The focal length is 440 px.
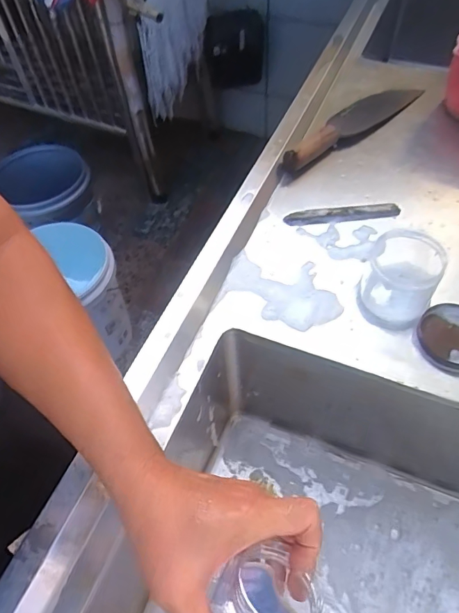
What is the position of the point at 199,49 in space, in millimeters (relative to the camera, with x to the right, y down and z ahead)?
(-97, -823, 1405)

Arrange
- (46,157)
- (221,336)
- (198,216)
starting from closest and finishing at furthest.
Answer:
1. (221,336)
2. (46,157)
3. (198,216)

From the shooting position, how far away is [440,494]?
67.2 cm

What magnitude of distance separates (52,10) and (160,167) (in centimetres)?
72.3

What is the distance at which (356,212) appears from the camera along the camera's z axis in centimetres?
65.8

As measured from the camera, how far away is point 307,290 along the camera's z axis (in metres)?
0.586

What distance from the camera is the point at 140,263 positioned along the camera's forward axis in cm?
167.5

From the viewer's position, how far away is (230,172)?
73.02 inches

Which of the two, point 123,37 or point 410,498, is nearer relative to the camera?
point 410,498

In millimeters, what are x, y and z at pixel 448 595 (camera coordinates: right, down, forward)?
(302, 397, 603)

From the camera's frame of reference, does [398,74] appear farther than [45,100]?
No

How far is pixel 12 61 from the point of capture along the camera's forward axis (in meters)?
1.513

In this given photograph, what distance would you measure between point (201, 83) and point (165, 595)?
4.960 ft

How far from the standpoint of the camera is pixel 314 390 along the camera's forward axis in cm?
59.6

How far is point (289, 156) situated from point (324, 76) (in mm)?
304

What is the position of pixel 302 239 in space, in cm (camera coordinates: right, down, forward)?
(10.8, -9.9, 64.5)

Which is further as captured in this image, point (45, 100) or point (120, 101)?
point (45, 100)

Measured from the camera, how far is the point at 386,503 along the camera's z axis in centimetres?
68.5

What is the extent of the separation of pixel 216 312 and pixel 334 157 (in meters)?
0.368

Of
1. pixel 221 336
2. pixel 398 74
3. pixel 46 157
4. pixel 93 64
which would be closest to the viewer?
pixel 221 336

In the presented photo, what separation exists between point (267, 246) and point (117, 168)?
1.449m

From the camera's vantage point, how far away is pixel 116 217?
6.206 ft

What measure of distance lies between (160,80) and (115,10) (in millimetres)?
222
